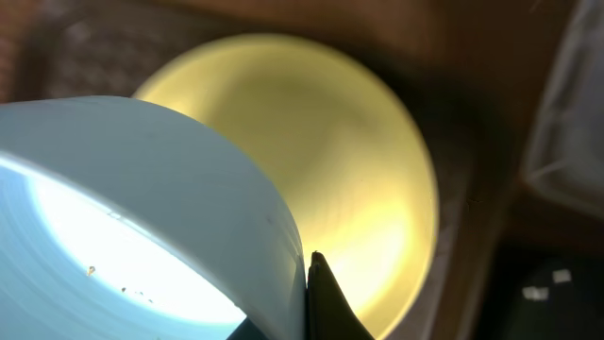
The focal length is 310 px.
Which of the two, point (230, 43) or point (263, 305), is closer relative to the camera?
point (263, 305)

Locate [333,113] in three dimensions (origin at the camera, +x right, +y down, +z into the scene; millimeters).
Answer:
(21, -33, 186)

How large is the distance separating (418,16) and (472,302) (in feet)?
0.573

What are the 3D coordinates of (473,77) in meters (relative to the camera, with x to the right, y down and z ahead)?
(0.105, -0.055, 0.183)

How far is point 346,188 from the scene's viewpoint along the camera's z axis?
184 mm

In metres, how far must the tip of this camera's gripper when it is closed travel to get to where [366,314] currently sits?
0.108

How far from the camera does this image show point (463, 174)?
0.593 ft

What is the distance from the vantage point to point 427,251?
0.173 metres

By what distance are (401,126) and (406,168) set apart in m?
0.025

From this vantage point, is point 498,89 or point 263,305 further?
point 498,89

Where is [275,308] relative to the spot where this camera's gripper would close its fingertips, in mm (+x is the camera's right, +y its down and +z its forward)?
(-5, -7, -34)

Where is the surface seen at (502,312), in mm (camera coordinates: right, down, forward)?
(119, 84, 177)

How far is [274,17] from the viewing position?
19.8cm

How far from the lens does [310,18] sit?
19.5 cm

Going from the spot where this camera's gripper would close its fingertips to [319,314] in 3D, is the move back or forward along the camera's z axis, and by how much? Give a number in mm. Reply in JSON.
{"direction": "back", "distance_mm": 35}

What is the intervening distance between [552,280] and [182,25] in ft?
0.902

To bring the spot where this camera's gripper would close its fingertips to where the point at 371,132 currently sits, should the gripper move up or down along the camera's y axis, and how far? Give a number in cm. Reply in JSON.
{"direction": "up", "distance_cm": 5.6}

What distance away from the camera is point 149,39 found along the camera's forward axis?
201 mm

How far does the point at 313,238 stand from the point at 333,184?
0.035 meters

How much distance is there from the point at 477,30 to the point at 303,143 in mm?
125

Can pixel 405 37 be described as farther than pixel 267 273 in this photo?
Yes

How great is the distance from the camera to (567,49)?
0.177 meters

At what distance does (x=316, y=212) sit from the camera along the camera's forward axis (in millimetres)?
186

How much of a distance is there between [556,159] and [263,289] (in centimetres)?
19.2

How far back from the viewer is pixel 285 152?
189 mm
